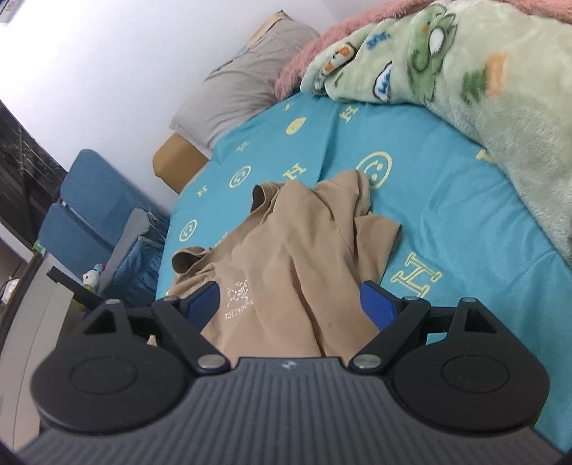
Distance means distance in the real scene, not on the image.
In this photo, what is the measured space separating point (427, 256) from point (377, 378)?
0.24m

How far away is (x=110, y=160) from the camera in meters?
1.10

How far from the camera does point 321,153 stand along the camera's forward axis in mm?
490

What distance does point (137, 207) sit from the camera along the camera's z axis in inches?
47.95

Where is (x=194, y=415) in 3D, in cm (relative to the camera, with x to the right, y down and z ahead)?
(-1.8, 3.6, 3.8)

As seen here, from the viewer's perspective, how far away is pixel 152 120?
1.05 m

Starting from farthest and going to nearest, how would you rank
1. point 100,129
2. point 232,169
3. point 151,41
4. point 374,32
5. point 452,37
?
point 100,129 → point 151,41 → point 232,169 → point 374,32 → point 452,37

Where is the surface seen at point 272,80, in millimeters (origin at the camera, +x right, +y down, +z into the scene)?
(-69, -523, 884)

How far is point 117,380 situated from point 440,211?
31.2 centimetres

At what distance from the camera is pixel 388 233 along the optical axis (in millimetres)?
277

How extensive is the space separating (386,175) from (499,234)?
0.20 m

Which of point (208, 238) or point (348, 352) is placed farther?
point (208, 238)

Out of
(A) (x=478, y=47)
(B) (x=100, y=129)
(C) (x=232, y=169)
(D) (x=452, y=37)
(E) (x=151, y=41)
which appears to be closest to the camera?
(A) (x=478, y=47)

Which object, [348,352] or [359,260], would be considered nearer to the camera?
[348,352]

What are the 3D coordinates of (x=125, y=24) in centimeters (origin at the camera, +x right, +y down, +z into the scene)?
(-74.8, -89.0, 76.5)

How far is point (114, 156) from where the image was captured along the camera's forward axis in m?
1.09

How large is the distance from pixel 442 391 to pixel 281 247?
0.32m

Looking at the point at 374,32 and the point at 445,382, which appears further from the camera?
the point at 374,32

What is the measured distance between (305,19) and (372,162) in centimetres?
99.2

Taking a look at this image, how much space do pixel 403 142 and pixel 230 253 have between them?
33.4 centimetres

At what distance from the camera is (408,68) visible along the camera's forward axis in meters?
0.33

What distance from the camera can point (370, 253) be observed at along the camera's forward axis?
281mm

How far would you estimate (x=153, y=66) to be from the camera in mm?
920
